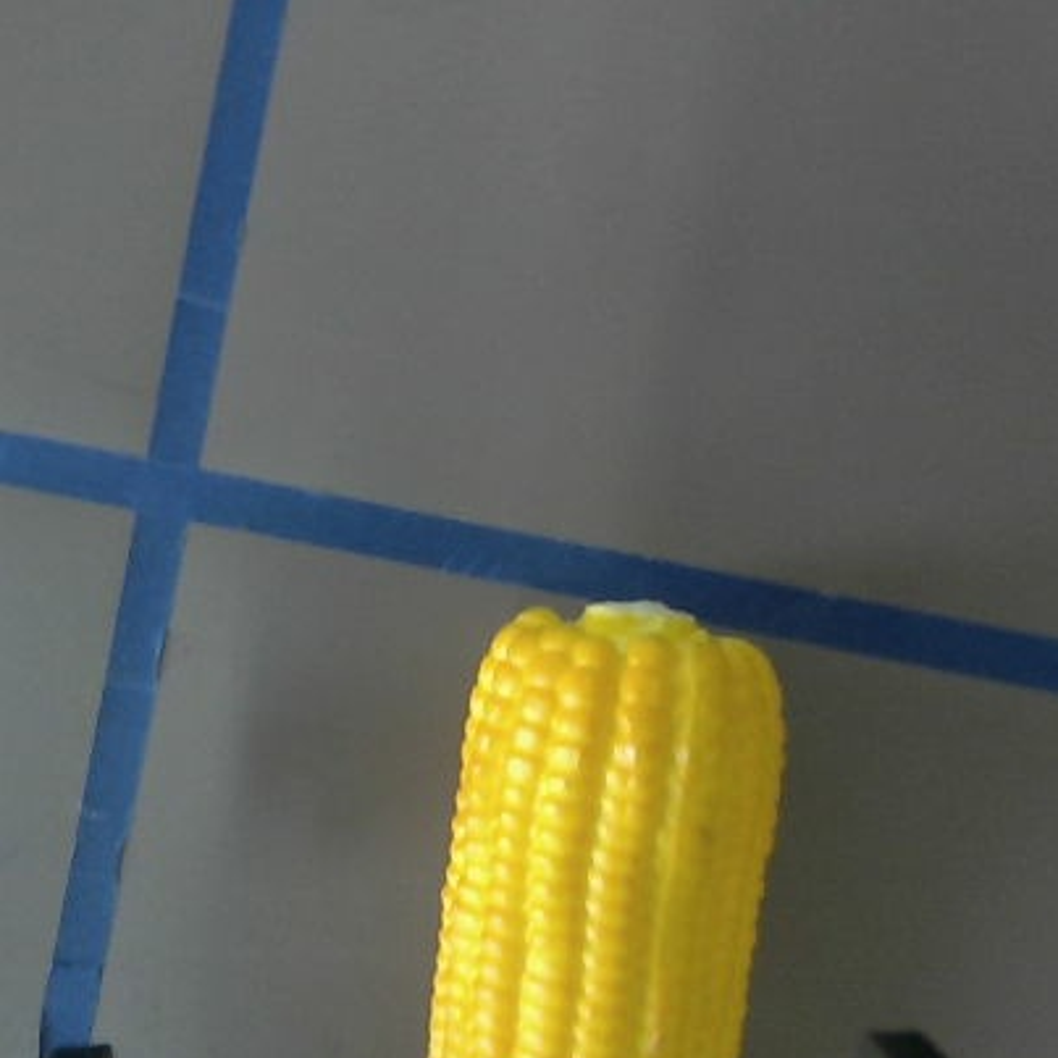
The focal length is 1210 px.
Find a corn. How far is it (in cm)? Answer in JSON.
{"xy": [623, 739], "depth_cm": 18.4}
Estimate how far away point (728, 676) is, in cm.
18.8
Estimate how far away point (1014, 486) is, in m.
0.223
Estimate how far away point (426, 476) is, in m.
0.226
